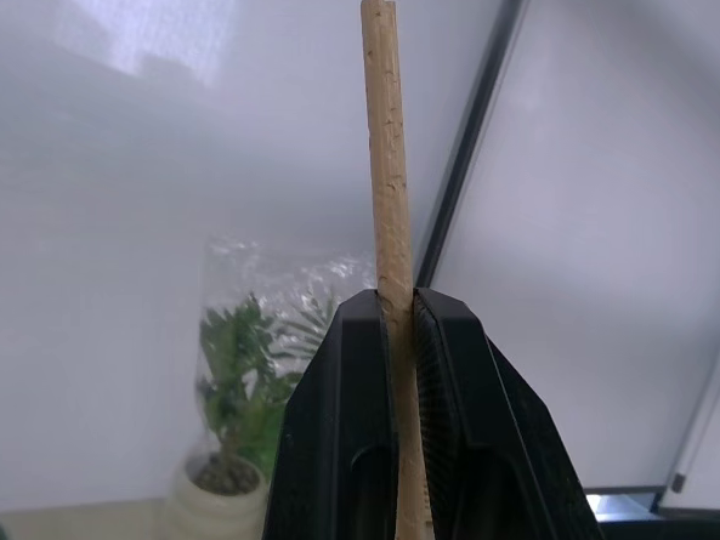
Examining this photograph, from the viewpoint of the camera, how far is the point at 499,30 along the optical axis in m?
0.776

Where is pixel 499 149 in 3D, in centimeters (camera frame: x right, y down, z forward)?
(23.9, -20.7, 82.5)

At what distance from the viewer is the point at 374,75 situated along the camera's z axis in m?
0.096

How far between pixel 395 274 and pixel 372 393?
0.034 m

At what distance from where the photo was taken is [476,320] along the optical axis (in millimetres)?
78

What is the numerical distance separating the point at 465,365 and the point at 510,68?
33.18 inches

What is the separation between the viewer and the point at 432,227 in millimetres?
815

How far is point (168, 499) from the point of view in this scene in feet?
1.536

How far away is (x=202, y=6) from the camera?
0.555m

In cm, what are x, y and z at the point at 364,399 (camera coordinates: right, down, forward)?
(0.1, 1.7, 6.4)

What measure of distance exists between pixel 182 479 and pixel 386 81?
18.86 inches

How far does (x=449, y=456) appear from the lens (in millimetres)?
65

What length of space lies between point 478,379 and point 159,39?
23.90 inches

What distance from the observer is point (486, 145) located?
0.816 m

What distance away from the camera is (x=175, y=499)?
1.524 feet

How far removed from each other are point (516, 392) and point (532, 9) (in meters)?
0.887

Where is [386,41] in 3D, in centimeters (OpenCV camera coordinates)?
(0.5, -4.6, 9.5)
